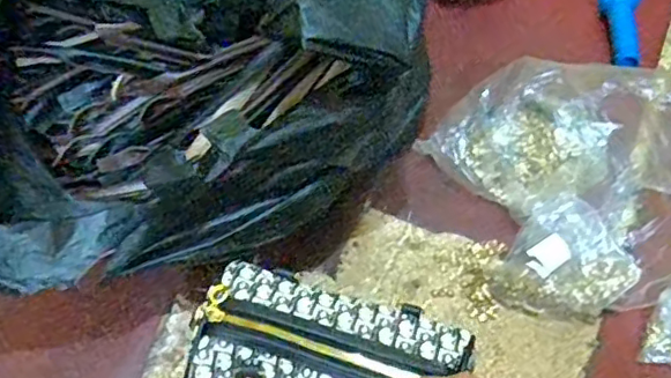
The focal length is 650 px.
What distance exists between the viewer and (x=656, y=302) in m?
0.638

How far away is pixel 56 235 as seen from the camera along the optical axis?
1.897 feet

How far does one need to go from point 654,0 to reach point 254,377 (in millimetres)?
1026

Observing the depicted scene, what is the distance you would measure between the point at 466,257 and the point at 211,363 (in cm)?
31.9

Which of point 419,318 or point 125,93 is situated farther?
point 125,93

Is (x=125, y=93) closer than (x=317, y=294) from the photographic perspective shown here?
No

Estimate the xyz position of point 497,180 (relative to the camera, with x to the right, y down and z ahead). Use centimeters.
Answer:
(18.8, -0.9, 74.1)

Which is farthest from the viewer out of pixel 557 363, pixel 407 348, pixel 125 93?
pixel 125 93

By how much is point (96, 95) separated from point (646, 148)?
1.955ft

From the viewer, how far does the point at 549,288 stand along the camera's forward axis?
2.108ft

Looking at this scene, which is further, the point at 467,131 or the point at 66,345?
the point at 467,131

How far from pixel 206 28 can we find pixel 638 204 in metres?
0.515

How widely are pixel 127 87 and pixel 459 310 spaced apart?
41.2 centimetres

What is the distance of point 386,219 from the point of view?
73.1 centimetres

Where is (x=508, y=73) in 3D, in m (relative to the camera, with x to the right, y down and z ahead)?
(0.199, -0.132, 0.730)

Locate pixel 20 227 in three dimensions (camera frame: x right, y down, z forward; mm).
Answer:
(-266, 33, 573)

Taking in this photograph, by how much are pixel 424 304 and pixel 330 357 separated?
0.218m

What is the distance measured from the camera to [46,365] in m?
0.624

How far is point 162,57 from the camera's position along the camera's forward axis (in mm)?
689

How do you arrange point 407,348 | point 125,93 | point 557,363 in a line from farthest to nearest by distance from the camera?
point 125,93 > point 557,363 > point 407,348

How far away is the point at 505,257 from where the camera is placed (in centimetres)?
68.8

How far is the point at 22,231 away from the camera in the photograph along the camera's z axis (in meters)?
0.572

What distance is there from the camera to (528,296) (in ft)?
2.095
